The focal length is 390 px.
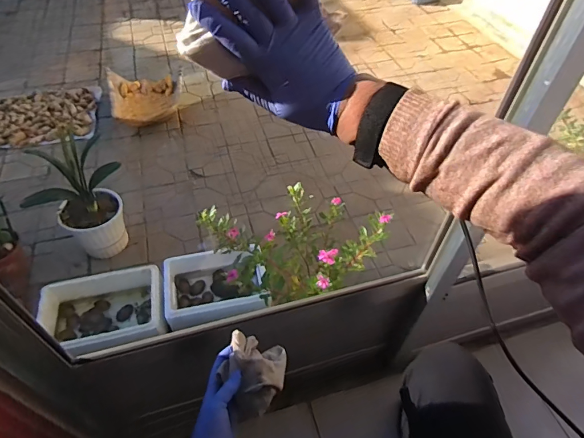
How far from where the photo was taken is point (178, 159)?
6.833 ft

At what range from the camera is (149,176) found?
1.99 meters

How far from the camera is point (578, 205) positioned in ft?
0.85

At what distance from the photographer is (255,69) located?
34.1cm

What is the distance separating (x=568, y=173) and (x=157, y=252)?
1.65 meters

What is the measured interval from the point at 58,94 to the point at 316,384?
92.08 inches

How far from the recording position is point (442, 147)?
308 mm

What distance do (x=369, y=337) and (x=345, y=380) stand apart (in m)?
0.13

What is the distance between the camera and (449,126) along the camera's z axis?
30.9cm

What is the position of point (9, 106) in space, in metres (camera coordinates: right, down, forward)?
(-1.653, -0.656, 2.268)

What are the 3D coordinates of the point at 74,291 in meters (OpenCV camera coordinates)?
(-0.788, 0.262, 1.407)

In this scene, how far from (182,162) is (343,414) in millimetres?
1522

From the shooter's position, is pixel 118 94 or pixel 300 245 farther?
pixel 118 94

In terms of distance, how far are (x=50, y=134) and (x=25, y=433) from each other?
196.8 centimetres

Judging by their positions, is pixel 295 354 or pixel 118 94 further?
pixel 118 94

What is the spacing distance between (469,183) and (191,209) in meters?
1.71

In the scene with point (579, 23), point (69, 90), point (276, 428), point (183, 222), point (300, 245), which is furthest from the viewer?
point (69, 90)

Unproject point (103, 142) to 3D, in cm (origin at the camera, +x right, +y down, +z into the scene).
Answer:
(-103.4, -41.8, 212.7)

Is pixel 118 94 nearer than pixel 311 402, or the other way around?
pixel 311 402

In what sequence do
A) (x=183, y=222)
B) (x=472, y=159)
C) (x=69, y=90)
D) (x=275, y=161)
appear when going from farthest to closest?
(x=69, y=90) → (x=275, y=161) → (x=183, y=222) → (x=472, y=159)

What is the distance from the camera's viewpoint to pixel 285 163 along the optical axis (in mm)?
2095

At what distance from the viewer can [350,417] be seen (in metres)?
1.00

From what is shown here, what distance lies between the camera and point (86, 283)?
1415mm
